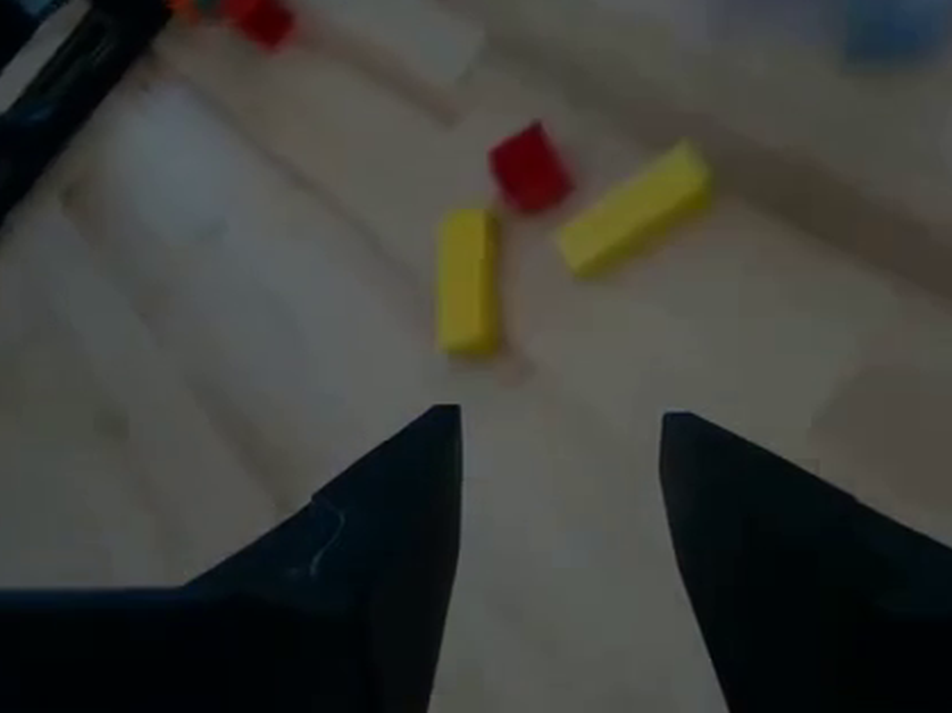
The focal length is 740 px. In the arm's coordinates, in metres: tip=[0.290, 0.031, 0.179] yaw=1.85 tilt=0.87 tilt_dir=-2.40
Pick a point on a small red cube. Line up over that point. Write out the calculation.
Small red cube: at (530, 175)
Going straight down, the gripper lands at: (778, 537)
Error right in the image ≈ -0.087 m
Error up in the image ≈ 0.165 m
Image right, in the arm's axes = (cos(yaw), sin(yaw)) = (cos(1.85), sin(1.85)) = (-0.276, 0.961)
Image up, in the arm's axes = (-sin(yaw), cos(yaw)) = (-0.961, -0.276)
Move = error right × image right + error up × image up = -0.087 × (-0.276, 0.961) + 0.165 × (-0.961, -0.276) = (-0.135, -0.129) m
New position = tip + move = (0.290, 0.031) + (-0.135, -0.129) = (0.155, -0.098) m
Distance to move = √((-0.135)² + (-0.129)²) = 0.187 m
Already lined up (within 0.02 m)? 0.187 ≥ 0.02, so no
